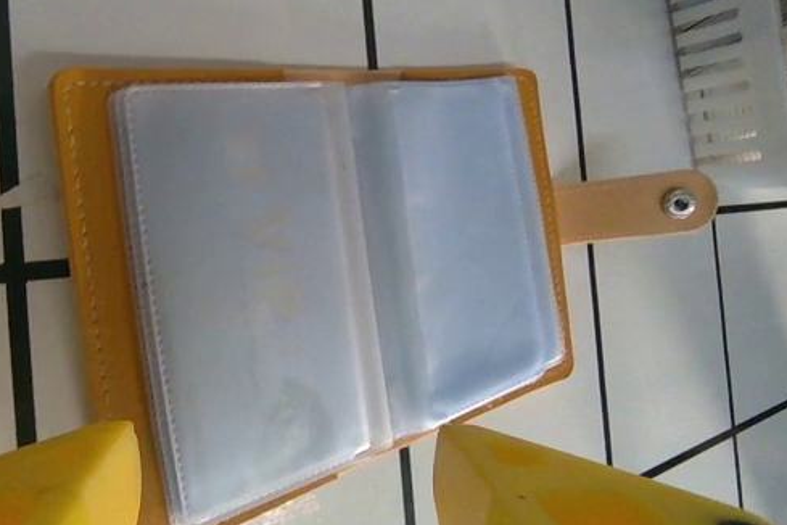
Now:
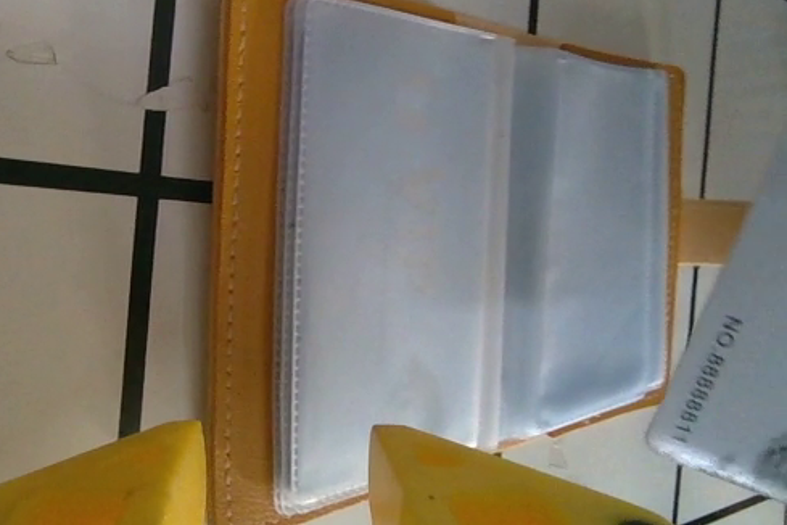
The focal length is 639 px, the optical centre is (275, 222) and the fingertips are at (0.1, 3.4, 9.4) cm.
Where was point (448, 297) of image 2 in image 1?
[315, 319]
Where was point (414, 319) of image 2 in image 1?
[283, 345]
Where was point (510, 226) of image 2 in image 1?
[369, 245]
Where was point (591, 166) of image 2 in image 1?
[445, 177]
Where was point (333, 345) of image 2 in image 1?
[204, 381]
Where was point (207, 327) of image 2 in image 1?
[88, 384]
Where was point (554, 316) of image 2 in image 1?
[432, 317]
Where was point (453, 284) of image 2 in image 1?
[318, 307]
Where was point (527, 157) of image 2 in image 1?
[374, 181]
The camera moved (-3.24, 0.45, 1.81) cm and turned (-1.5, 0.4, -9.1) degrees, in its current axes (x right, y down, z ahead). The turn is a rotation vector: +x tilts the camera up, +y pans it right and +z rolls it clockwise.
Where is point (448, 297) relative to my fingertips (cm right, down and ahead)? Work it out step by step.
Match in image 1: (315, 319)
Lens distortion: small
Without the rotation = (315, 319) rotated by (1.5, -0.4, 9.1) degrees = (296, 307)
Shift in x = 296 - 448 = -152 px
Pixels from centre = 296 - 275 = 21 px
Depth = (focal length × move right - pixels from centre × move ahead) / shift = (639 × (-3.24) - 21 × 1.81) / (-152) = (-2070.36 - 38.01) / (-152) = -2108.37 / (-152) = 13.9 cm
Right of the camera = (x - centre x) × depth / focal length = (448 - 275) × 13.9 / 639 = 3.8 cm
Down from the camera = (y - centre y) × depth / focal length = (297 - 222) × 13.9 / 639 = 1.6 cm
From the fingertips = (right, down, depth) - fingertips = (3.8, 1.6, 13.9) - (0.1, 3.4, 9.4) = (3.7, -1.8, 4.5) cm
Between the fingers? no
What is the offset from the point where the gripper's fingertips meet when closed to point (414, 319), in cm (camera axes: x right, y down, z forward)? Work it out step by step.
Match in image 1: (283, 345)
Lens distortion: small
Without the rotation = (283, 345) rotated by (1.5, -0.4, 9.1) degrees = (260, 327)
Shift in x = 260 - 414 = -154 px
Pixels from centre = 260 - 275 = -15 px
Depth = (focal length × move right - pixels from centre × move ahead) / shift = (639 × (-3.24) - (-15) × 1.81) / (-154) = (-2070.36 - (-27.15)) / (-154) = -2043.21 / (-154) = 13.3 cm
Right of the camera = (x - centre x) × depth / focal length = (414 - 275) × 13.3 / 639 = 2.9 cm
Down from the camera = (y - centre y) × depth / focal length = (319 - 222) × 13.3 / 639 = 2.0 cm
From the fingertips = (right, down, depth) - fingertips = (2.9, 2.0, 13.3) - (0.1, 3.4, 9.4) = (2.8, -1.4, 3.9) cm
Between the fingers? no
